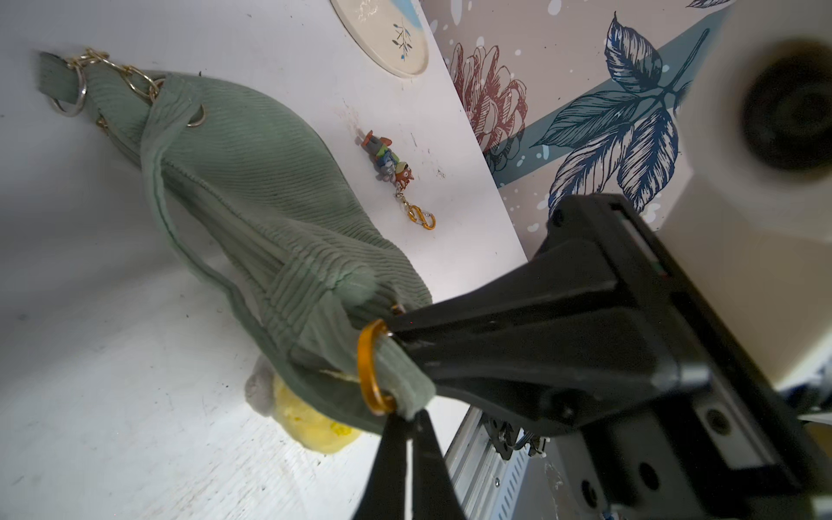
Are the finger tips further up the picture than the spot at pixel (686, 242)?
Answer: No.
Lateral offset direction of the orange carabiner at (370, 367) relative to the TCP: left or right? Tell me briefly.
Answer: The orange carabiner at (370, 367)? left.
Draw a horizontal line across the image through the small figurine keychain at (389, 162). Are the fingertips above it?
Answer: No.
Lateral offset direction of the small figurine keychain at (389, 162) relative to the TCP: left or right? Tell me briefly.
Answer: The small figurine keychain at (389, 162)? left.
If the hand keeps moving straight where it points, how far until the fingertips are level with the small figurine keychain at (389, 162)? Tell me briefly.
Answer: I'd say 31.6 centimetres.
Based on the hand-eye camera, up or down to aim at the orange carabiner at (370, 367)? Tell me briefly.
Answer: Up, in the image.
